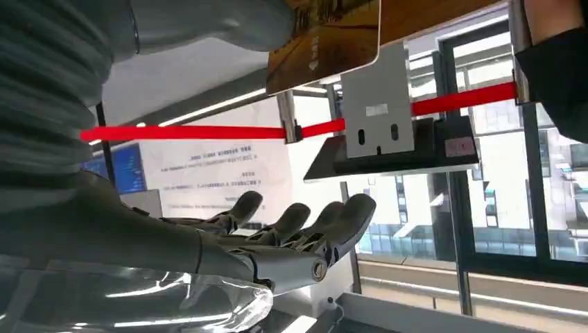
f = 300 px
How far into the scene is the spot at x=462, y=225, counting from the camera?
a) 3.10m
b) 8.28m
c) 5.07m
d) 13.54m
a)
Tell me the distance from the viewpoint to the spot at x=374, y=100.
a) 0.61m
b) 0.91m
b)
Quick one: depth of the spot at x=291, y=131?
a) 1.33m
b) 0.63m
a)
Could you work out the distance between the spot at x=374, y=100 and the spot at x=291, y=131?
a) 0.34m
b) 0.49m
b)
